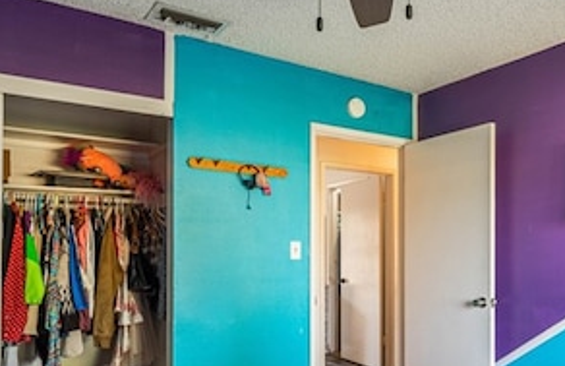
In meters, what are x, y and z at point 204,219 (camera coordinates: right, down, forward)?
(-0.42, 0.23, 3.02)

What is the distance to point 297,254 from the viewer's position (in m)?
3.25

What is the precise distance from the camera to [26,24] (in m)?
2.76

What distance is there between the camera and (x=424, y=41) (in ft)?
9.53

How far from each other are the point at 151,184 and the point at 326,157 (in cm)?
163

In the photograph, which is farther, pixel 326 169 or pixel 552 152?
pixel 326 169

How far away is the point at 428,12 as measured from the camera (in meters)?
2.58

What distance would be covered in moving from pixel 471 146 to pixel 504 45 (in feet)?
1.92

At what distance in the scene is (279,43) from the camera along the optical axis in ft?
10.2

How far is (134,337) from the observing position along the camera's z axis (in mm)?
3341

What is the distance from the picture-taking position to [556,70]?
281cm

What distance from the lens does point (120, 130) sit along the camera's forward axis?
359cm

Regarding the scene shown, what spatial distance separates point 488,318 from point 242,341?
57.7 inches

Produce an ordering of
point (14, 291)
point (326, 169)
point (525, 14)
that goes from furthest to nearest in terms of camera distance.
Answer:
1. point (326, 169)
2. point (14, 291)
3. point (525, 14)

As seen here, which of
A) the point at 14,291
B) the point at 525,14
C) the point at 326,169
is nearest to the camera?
the point at 525,14

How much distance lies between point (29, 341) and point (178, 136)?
1592 mm

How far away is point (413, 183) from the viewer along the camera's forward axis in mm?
3564

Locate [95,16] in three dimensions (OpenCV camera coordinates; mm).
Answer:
(-881, -782, 2914)

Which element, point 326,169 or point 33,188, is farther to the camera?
point 326,169

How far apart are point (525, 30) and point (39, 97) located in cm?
242

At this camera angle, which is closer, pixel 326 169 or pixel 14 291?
pixel 14 291

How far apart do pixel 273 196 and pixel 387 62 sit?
1073 mm

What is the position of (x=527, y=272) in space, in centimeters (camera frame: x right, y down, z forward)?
(145, 52, 284)
